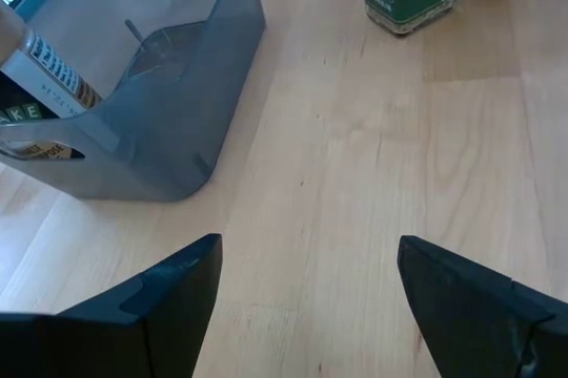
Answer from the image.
Looking at the tan-lidded jar seen at column 4, row 82 and the grey bin seen at column 148, row 137, the one lying farther from the gripper's fingertips is the tan-lidded jar.
In this photo, the way the green-lidded jar seen at column 399, row 20 must go, left or right, to reach the tan-lidded jar seen at column 4, row 82 is left.
Toward the grey bin seen at column 148, row 137, the green-lidded jar seen at column 399, row 20 must move in the image in this vertical direction: down.
